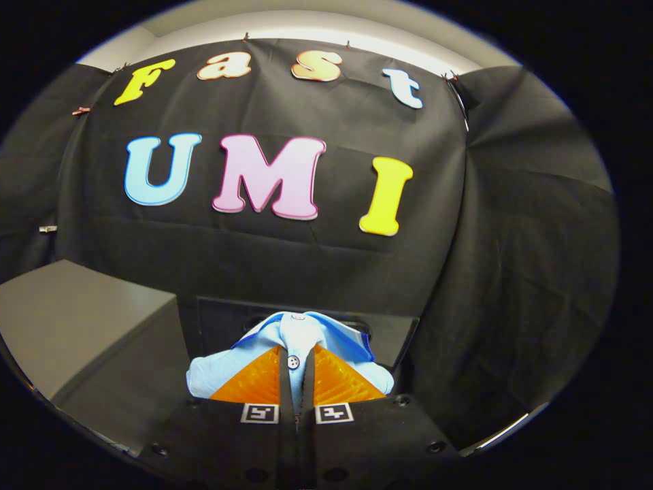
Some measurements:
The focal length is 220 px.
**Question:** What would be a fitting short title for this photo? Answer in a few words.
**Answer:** Gripper Facing Fast UMI Sign

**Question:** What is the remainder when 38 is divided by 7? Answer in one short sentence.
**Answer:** The remainder is 3.

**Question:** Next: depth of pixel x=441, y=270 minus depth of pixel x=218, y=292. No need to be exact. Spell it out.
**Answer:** Eleven centimetres

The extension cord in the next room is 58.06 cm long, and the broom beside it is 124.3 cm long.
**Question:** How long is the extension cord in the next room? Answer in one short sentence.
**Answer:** The extension cord is 58.06 cm long.

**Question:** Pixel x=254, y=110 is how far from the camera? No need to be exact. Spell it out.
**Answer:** Sixty centimetres

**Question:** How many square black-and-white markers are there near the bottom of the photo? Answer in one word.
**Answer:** Two

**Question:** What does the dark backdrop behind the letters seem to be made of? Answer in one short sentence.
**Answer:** It seems to be made of cloth.

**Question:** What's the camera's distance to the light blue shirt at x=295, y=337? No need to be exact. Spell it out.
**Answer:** Thirteen centimetres

